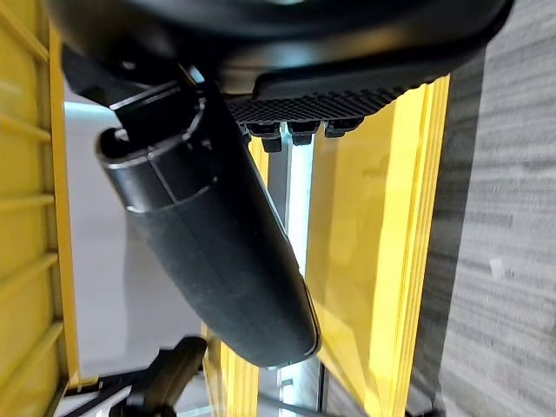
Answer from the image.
Prompt: Which is at less depth: pixel (499, 273) or pixel (265, 347)?
Response: Pixel (265, 347)

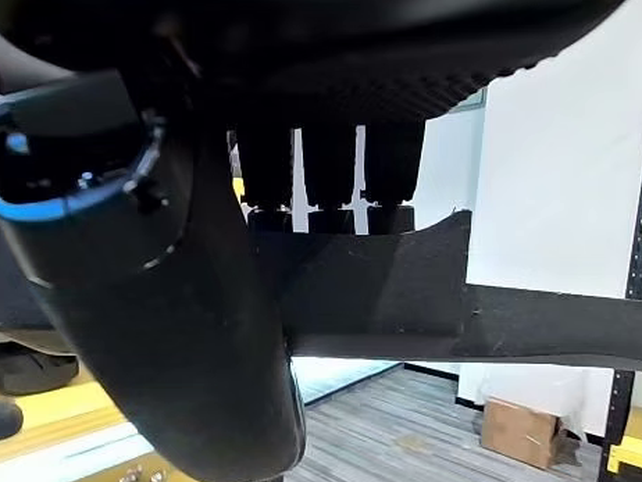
Prompt: Which is at less depth: pixel (428, 303) or pixel (170, 303)?
Response: Pixel (170, 303)

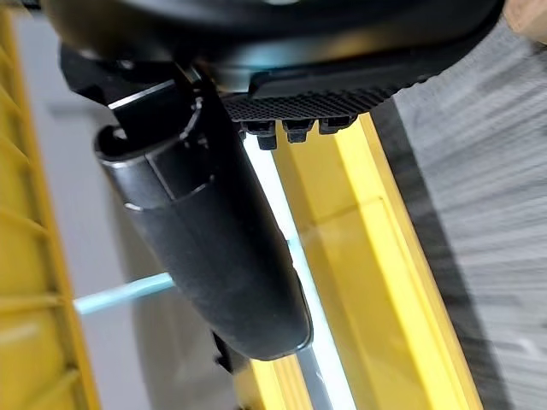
Prompt: Which is at less depth: pixel (271, 56) or pixel (477, 91)?
Response: Pixel (271, 56)

